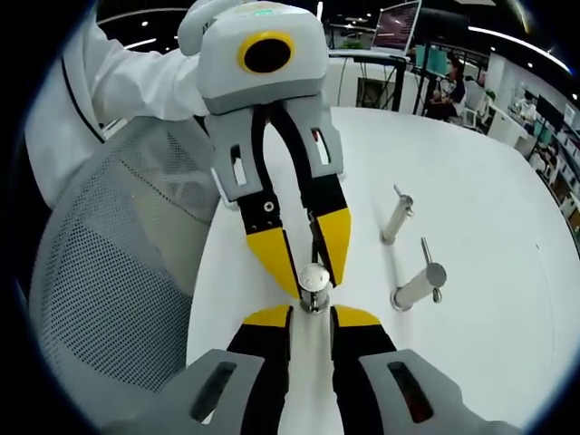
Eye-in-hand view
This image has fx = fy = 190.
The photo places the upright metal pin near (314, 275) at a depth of 114 mm.
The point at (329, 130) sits 115 mm from the camera.
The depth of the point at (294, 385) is 117 mm.
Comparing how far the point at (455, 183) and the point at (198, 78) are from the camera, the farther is the point at (455, 183).
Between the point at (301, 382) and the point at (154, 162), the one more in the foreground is the point at (301, 382).
